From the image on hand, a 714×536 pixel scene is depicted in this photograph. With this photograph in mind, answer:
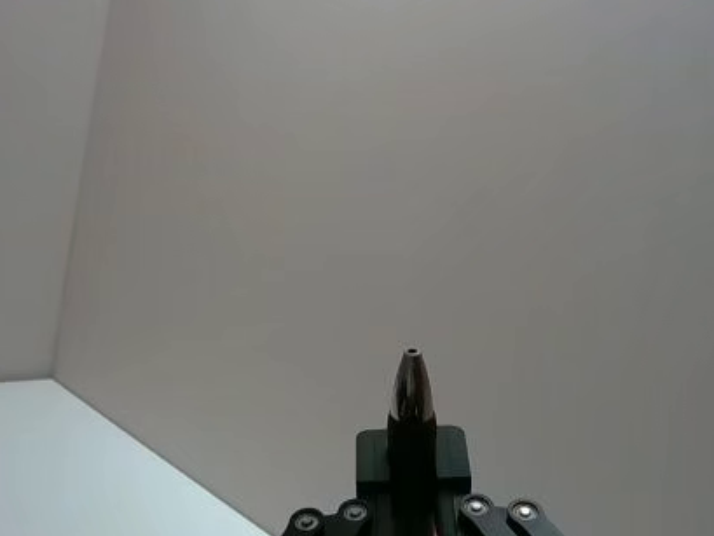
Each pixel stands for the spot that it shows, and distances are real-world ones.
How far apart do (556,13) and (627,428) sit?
274 millimetres

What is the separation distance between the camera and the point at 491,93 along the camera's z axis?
48.4 cm

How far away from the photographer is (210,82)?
71.0cm

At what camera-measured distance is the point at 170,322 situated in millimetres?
738

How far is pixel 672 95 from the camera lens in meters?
0.398

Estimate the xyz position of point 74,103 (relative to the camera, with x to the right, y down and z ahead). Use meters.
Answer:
(-0.339, -0.198, 0.835)

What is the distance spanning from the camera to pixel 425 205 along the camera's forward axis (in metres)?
0.520

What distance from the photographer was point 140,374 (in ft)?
2.534

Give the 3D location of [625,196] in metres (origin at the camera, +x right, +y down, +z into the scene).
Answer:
(0.166, -0.044, 0.415)

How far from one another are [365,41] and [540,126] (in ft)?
0.616

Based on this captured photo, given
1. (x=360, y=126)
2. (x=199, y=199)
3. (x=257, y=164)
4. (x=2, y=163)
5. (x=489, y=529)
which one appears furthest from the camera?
(x=2, y=163)

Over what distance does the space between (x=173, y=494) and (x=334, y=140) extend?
36.0cm

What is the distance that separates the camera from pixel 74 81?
82.8 cm

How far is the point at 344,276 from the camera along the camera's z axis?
0.573 metres

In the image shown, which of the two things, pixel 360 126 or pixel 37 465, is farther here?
pixel 37 465

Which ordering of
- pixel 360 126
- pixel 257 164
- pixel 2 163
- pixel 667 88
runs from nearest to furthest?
1. pixel 667 88
2. pixel 360 126
3. pixel 257 164
4. pixel 2 163

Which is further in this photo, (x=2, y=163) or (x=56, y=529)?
(x=2, y=163)

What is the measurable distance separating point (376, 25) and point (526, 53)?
14.8 centimetres

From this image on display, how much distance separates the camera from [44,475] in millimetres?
650

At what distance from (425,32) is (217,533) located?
17.83 inches

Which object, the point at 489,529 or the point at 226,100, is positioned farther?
the point at 226,100

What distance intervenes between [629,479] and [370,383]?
211mm

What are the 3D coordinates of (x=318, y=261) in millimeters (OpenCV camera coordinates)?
(-32, -6, 595)
